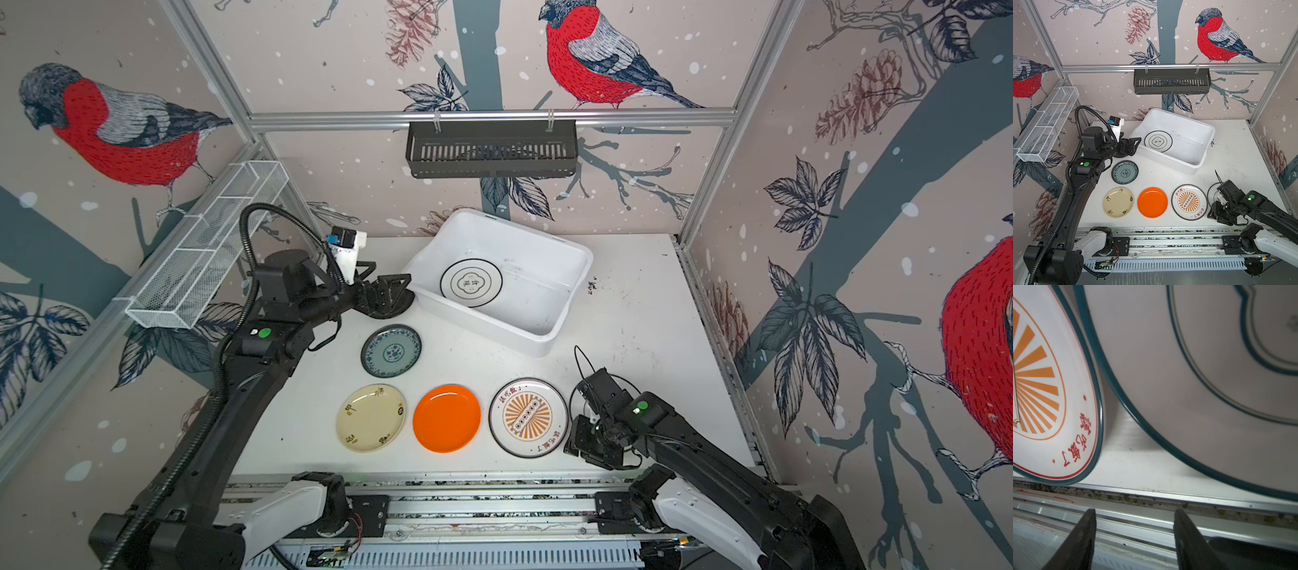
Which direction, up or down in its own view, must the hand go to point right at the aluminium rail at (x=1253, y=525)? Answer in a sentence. For the fingers to point right at the aluminium rail at (x=1253, y=525), the wrist-cam view says move down.
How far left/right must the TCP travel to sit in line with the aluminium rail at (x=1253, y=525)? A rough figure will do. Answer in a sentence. The side offset from the fingertips to the aluminium rail at (x=1253, y=525) works out to 9 cm right.
